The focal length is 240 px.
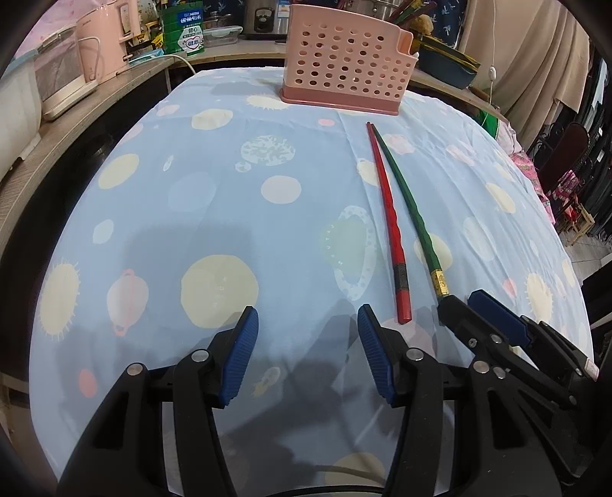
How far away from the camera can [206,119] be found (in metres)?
0.227

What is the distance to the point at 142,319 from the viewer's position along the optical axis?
111 millimetres

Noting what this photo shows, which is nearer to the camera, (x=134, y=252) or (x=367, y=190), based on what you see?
(x=134, y=252)

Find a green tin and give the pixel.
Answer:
(183, 32)

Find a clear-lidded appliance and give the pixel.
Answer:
(57, 77)

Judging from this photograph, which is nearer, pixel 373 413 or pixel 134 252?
pixel 373 413

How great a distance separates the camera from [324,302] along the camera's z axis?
0.442 ft

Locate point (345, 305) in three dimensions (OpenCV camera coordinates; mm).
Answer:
(23, 34, 135)

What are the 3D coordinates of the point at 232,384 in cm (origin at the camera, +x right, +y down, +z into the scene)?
(-2.7, 5.0, 7.3)

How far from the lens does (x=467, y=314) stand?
0.357 feet

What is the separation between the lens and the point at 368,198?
0.605 ft

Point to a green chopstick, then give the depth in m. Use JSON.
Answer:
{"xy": [411, 206], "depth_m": 0.184}

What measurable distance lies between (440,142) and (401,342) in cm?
31.0

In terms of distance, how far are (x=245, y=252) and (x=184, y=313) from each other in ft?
0.177

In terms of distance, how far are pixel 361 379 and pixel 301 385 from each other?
0.033 m

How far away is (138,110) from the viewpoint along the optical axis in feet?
1.331

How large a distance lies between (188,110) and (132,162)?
11.1cm

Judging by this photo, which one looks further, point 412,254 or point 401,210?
point 401,210

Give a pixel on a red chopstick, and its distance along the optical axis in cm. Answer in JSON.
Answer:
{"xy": [386, 213], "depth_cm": 17.7}

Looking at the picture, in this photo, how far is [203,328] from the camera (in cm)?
11.6

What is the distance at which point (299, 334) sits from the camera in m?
0.123

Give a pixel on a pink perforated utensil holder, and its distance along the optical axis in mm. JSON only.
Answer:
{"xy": [346, 63], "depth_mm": 234}

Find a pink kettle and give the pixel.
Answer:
(111, 46)
